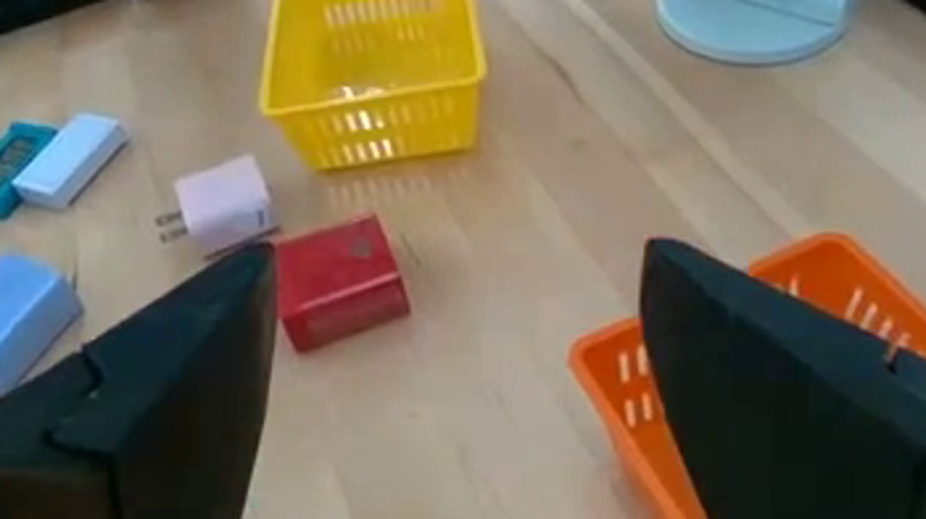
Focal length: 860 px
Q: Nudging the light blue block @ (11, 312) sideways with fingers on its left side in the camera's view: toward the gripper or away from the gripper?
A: Toward the gripper.
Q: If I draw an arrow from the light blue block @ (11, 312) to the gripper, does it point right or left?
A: Right.
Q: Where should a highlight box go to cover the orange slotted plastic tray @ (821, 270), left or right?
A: Right.
